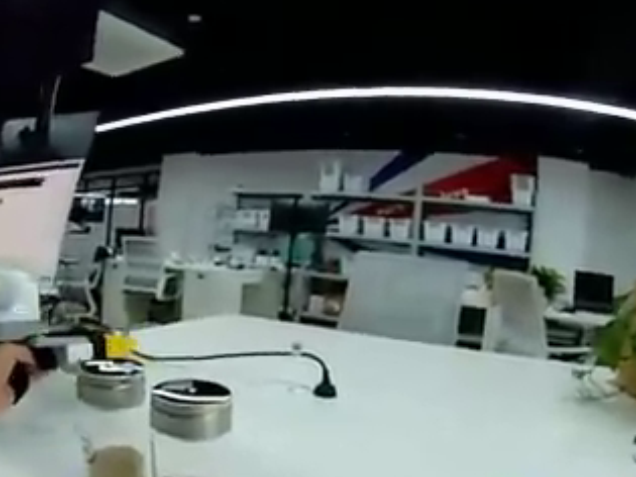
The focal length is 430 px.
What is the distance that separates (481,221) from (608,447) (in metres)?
4.76

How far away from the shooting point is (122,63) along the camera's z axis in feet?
10.78

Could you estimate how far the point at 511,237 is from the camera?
4748 mm

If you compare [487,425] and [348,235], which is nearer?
[487,425]

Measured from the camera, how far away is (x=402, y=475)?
0.39m

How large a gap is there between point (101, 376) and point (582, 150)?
18.634 feet

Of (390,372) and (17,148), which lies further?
(17,148)

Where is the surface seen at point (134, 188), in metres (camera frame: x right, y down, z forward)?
(-2.609, -0.781, 5.723)

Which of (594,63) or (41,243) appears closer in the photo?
(41,243)

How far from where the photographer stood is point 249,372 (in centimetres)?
72.4

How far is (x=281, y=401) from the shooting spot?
0.59 meters

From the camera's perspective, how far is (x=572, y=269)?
14.482 ft

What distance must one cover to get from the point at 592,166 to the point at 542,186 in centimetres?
76.6

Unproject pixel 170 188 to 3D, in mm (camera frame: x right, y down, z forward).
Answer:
(-2144, -775, 6007)

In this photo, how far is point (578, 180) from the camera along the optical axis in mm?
4548

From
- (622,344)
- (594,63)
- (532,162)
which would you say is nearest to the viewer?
(622,344)

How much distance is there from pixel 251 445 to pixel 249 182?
18.241 ft

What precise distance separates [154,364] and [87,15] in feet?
2.04

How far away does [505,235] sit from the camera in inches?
188.28

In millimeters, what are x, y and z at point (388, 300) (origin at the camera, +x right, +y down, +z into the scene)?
(274, 234, 1623)

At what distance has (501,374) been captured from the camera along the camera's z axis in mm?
857

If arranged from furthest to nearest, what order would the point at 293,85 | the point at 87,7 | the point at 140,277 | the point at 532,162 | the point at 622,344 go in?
1. the point at 532,162
2. the point at 293,85
3. the point at 140,277
4. the point at 622,344
5. the point at 87,7

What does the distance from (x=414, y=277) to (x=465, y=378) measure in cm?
81.6
